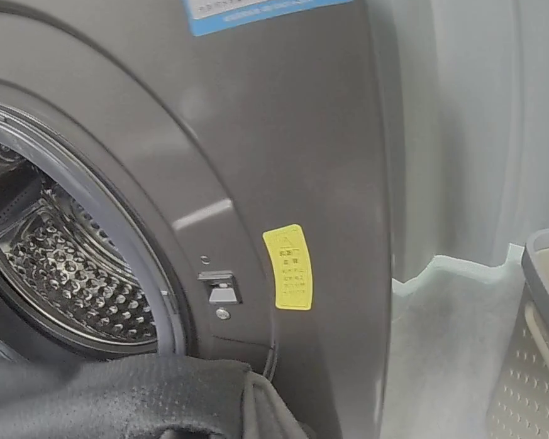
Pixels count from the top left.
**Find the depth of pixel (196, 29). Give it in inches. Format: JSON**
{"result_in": 4.8}

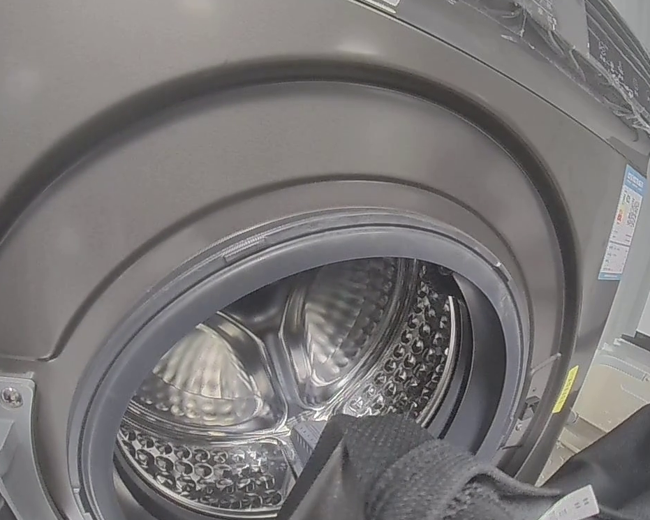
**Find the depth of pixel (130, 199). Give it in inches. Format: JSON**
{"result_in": 5.3}

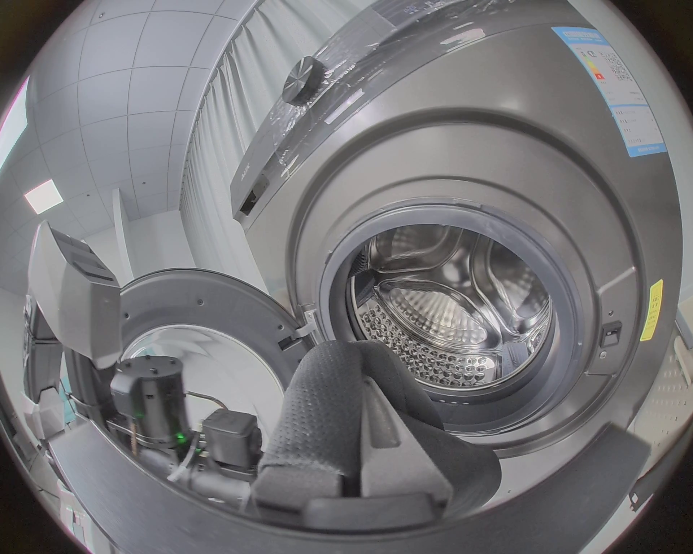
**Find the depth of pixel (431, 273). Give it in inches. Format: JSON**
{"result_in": 17.8}

